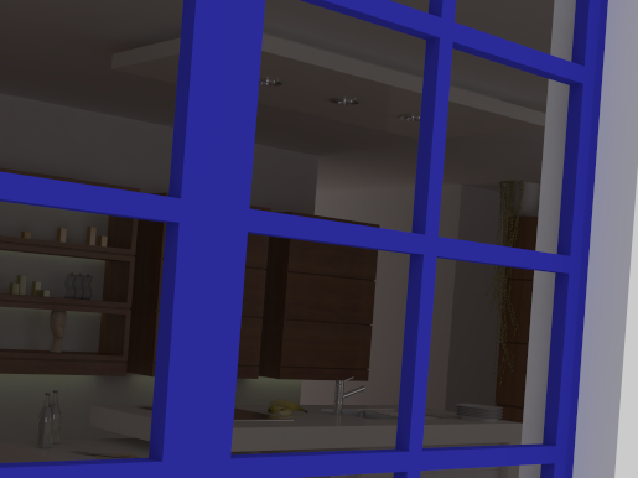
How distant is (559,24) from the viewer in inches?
83.4

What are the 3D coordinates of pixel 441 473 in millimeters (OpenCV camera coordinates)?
(608, 1166, 5448)

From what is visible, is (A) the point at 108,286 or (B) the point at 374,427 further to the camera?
(A) the point at 108,286

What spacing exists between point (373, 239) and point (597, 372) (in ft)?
1.91

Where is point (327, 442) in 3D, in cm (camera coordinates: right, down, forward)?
(4, 91, 487)

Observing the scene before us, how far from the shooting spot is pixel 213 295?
56.6 inches

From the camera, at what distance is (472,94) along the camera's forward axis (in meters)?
5.47

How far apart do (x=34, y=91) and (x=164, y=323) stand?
5477 mm

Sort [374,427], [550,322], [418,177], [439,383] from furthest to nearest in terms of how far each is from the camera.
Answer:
[439,383] → [374,427] → [550,322] → [418,177]

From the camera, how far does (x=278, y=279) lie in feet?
25.9

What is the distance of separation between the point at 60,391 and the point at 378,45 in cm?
338

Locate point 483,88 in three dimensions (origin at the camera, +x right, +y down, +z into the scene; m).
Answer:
(0.83, -0.76, 5.69)

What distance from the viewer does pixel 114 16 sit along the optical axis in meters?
4.71

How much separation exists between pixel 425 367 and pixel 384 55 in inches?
140

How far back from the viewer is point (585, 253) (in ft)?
6.59

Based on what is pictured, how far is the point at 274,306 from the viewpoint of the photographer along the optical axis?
7.90m

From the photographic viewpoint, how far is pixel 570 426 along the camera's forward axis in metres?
1.98

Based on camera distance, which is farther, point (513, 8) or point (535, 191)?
point (535, 191)

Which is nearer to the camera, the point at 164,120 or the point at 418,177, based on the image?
the point at 418,177

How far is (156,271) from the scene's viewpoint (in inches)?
280

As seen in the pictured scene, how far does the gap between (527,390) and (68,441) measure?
3.15m

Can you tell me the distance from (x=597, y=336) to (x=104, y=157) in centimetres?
563

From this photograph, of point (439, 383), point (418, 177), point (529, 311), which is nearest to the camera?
point (418, 177)
